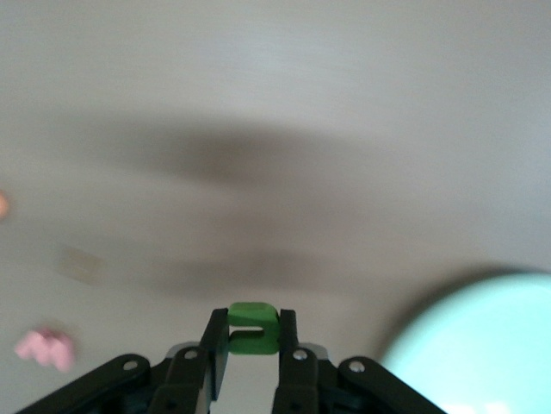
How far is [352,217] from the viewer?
0.745 feet

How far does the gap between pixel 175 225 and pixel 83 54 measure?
11.5 cm

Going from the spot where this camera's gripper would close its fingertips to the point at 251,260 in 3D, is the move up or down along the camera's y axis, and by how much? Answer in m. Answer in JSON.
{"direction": "up", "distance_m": 0.023}

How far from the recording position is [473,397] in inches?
10.58

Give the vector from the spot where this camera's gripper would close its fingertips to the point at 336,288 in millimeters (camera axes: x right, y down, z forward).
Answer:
(53, -2, 78)

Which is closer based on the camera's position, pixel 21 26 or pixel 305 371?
pixel 305 371

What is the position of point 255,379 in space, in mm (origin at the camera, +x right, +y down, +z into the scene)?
(-18, 136, 262)

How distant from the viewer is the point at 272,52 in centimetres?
19.6

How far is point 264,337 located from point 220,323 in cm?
2.0

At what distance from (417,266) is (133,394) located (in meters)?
0.200

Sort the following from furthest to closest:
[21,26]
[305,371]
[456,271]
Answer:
[456,271] > [21,26] > [305,371]

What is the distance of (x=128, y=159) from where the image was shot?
21.1 cm

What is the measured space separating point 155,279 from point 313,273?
11.2 cm

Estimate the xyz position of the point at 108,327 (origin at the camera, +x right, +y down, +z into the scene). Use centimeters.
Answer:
(-12.5, 8.8, 24.5)

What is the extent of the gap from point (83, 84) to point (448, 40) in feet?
0.722

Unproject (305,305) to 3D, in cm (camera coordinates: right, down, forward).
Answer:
(2.0, 7.2, 24.5)

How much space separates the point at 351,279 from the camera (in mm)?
240

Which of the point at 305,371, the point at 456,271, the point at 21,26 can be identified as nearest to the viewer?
the point at 305,371

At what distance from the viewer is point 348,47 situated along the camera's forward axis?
19.7cm

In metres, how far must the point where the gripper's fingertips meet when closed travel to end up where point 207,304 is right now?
0.089

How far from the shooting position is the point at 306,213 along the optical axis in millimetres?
225

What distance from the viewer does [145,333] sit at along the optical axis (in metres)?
0.247

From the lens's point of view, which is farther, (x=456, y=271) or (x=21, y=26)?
(x=456, y=271)

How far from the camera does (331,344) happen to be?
255mm

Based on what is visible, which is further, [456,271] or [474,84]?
[456,271]

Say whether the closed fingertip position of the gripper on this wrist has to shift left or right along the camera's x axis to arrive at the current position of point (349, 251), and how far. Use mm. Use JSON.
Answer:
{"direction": "right", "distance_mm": 62}

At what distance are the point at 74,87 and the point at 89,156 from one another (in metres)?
0.041
